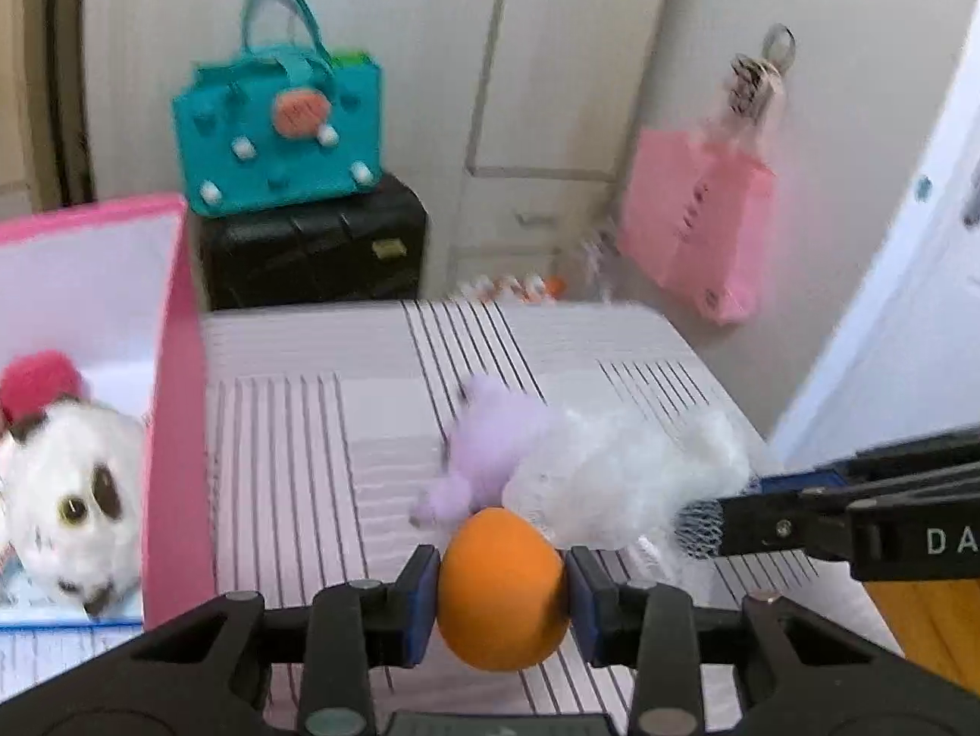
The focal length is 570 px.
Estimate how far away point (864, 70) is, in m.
0.552
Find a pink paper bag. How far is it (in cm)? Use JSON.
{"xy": [696, 207], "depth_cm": 85.5}
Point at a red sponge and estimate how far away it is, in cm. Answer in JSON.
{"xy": [31, 382], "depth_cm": 22.9}
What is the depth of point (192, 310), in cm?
26.9
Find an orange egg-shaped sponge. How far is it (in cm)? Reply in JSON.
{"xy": [502, 618], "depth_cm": 13.2}
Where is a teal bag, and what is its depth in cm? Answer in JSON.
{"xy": [280, 124], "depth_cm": 64.0}
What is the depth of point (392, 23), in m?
0.756
